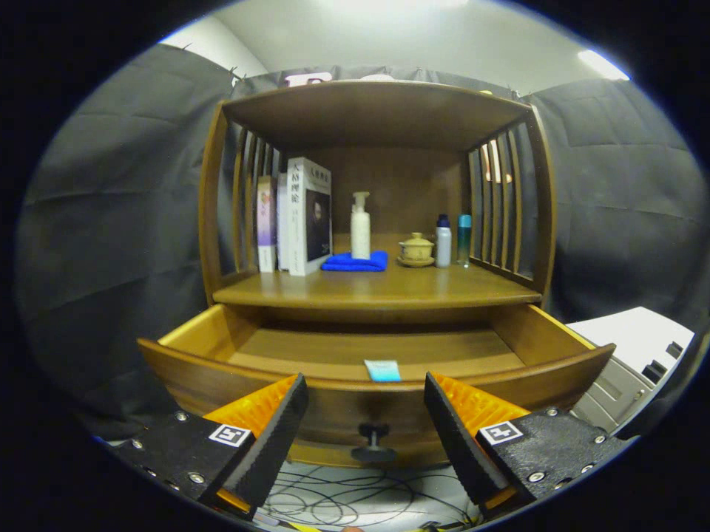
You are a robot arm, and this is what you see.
Judging by eye, the point at column 541, row 388 is 13.7 cm from the camera.
Of the point at column 506, row 393 and the point at column 464, row 406, nearest the camera position is the point at column 464, row 406.
The Euclidean distance from the point at column 541, row 388 to the point at column 198, row 124 measures 139.5 cm.
Between the point at column 232, row 343 and the point at column 198, row 124, the nearer to the camera turns out to be the point at column 232, row 343.
